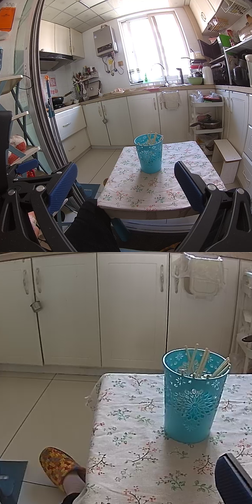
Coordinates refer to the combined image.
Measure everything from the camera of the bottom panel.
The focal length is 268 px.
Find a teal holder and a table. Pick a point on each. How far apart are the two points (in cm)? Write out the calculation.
Teal holder: pixel (194, 398), depth ~ 45.1 cm
Table: pixel (151, 490), depth ~ 41.3 cm
Gap in the image plane ~ 17.0 cm
Depth gap = 45.1 - 41.3 = 3.8 cm
Straight-line distance = sqrt(gap in the image plane**2 + depth gap**2) = sqrt(17.0**2 + 3.8**2) = 17.4 cm
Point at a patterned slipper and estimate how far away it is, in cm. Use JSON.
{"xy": [57, 464], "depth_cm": 88.7}
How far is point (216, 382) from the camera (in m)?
0.436
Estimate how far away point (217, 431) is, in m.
0.536
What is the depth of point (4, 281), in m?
1.398
